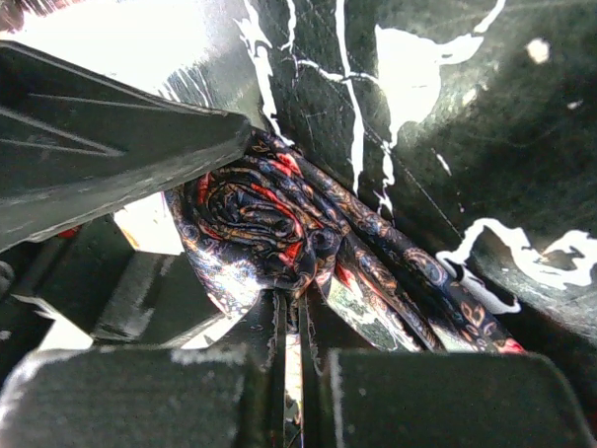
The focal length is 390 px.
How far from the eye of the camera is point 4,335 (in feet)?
0.483

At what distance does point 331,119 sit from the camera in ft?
0.318

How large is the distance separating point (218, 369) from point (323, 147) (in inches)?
3.40

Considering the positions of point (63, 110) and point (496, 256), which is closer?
point (496, 256)

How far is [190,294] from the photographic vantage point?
0.171m

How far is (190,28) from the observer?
12.3cm

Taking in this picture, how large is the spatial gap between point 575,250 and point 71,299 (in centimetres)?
17.3

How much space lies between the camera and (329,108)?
0.307 ft

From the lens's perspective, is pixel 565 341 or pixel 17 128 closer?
pixel 565 341

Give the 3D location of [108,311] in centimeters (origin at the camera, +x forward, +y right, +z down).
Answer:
(17.4, -8.6, 4.0)

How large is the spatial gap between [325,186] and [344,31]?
0.054 meters

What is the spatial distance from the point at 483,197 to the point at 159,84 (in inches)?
7.01

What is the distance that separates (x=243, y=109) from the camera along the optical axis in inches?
5.36

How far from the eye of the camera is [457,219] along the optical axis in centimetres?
8.5

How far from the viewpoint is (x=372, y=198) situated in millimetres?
109

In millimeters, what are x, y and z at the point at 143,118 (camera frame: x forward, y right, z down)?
(125, -50, -34)

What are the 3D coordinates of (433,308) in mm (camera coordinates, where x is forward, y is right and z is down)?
(111, 39, 24)

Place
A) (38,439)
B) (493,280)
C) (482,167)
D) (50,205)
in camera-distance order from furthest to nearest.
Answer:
(50,205) → (493,280) → (482,167) → (38,439)

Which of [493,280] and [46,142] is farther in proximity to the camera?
[46,142]

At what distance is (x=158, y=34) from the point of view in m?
0.149

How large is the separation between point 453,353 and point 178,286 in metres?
0.158

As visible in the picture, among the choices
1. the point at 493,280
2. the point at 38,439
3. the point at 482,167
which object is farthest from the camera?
the point at 493,280

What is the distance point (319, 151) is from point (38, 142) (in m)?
0.086
